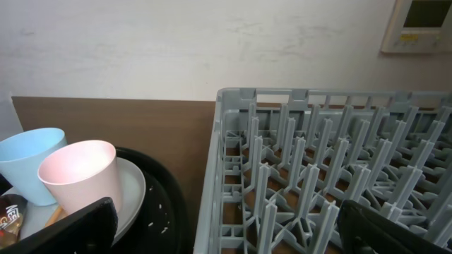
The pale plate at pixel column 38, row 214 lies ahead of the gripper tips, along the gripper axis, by 5.5 inches.
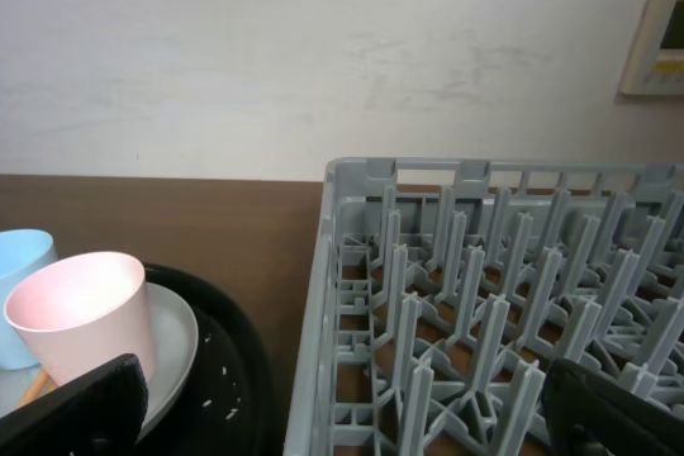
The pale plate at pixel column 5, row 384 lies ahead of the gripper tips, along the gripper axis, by 5.6 inches.
